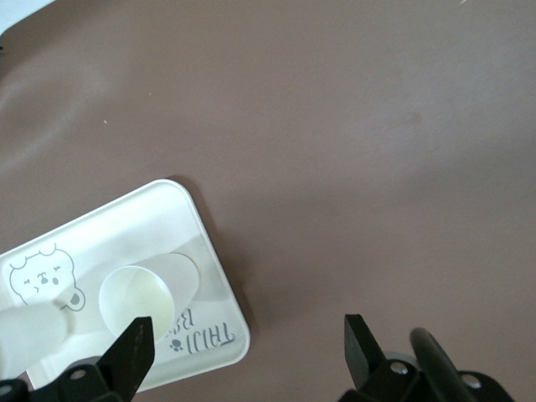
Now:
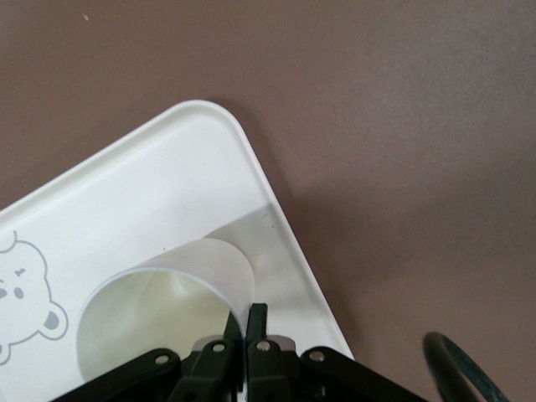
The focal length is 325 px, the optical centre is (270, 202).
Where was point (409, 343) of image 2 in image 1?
[278, 320]
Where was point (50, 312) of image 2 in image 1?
[74, 294]
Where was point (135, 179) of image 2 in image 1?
[128, 218]
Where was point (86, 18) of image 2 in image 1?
[105, 122]
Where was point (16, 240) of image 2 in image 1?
[55, 249]
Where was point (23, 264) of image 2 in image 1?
[59, 263]
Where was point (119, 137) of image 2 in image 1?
[120, 193]
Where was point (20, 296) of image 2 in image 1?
[56, 283]
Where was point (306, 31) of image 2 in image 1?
[226, 144]
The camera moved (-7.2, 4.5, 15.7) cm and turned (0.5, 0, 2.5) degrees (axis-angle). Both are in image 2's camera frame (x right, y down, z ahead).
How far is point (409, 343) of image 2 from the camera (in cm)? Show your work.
In image 1: (278, 320)
Lens distortion: small
Without the rotation = (278, 320) rotated by (-0.5, 0, -2.5) degrees = (283, 323)
Disparity in x = 283 - 409 = -126 px
Pixels from centre = 283 - 270 = 13 px
Depth = (focal length * move right - pixels from centre * move ahead) / disparity = (325 * (-7.2) - 13 * 15.7) / (-126) = (-2340 - 204.1) / (-126) = -2544.1 / (-126) = 20.2 cm
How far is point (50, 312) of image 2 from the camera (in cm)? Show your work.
In image 1: (74, 294)
Lens distortion: small
Without the rotation = (74, 294) rotated by (-0.5, 0, -2.5) degrees = (78, 306)
Disparity in x = 78 - 50 = 28 px
Pixels from centre = 78 - 270 = -192 px
Depth = (focal length * move right - pixels from centre * move ahead) / disparity = (325 * (-7.2) - (-192) * 15.7) / 28 = (-2340 - (-3014.4)) / 28 = 674.4 / 28 = 24.1 cm
